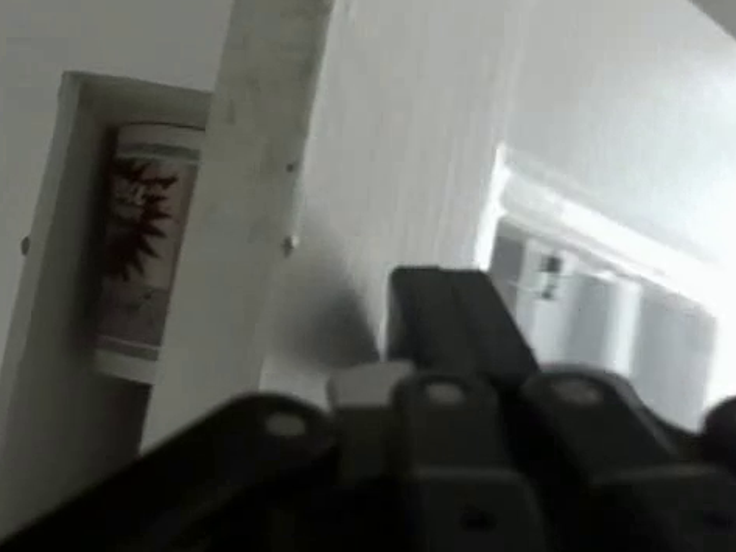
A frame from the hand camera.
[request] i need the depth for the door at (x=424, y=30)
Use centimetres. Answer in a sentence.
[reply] The depth of the door at (x=424, y=30) is 17.8 cm.
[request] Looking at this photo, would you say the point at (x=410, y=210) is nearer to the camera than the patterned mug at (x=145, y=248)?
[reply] Yes.
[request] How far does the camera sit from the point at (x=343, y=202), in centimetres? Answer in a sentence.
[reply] The point at (x=343, y=202) lies at roughly 16.8 cm from the camera.
